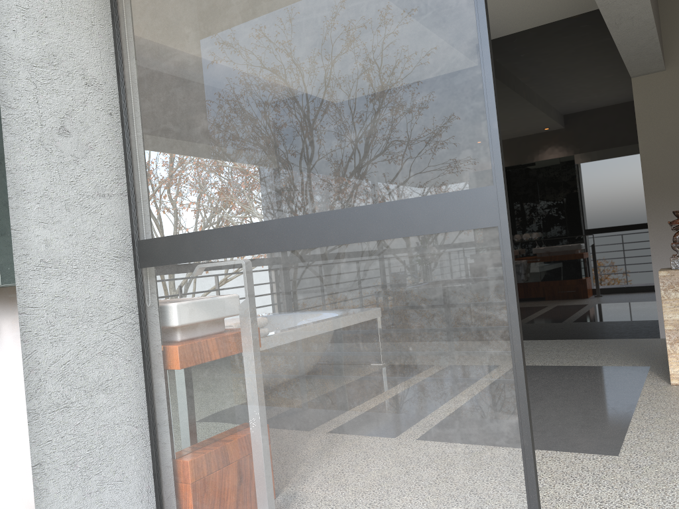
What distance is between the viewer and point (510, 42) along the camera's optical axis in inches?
227

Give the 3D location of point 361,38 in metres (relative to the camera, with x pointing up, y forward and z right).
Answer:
(1.37, 3.85, 0.15)

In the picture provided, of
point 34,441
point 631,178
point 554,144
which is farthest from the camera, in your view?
point 554,144

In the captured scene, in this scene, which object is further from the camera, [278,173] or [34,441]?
[278,173]

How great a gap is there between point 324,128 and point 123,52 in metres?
1.62

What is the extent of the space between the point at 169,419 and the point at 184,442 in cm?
12

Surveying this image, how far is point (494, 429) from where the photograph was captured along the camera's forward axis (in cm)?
263

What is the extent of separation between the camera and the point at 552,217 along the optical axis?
5.61 meters

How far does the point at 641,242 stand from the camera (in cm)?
521

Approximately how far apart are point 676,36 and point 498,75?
154 centimetres

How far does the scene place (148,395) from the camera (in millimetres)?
1967

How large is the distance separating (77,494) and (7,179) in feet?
3.07

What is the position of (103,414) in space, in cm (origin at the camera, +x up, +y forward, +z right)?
(-52, 183, -73)

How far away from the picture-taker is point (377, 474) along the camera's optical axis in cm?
242

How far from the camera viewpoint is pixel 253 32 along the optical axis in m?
3.73

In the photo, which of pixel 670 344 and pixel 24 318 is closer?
pixel 24 318

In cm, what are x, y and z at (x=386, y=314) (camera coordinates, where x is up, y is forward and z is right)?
(-11, 99, 8)

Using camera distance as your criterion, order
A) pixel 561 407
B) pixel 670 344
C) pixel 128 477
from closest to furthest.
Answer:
pixel 128 477 → pixel 561 407 → pixel 670 344

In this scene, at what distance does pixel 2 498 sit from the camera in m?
2.62

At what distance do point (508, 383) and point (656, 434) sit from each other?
0.91 metres

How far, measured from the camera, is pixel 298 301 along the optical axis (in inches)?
56.9

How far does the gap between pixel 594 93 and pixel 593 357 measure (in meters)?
2.42
